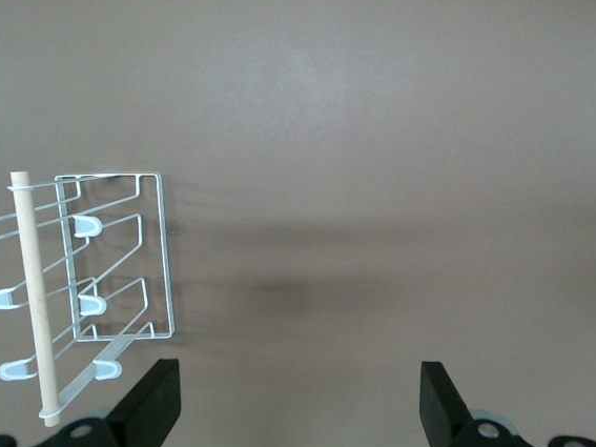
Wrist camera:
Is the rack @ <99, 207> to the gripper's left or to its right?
left

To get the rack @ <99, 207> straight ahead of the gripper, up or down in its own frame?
up

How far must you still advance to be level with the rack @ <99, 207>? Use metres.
0.332 metres

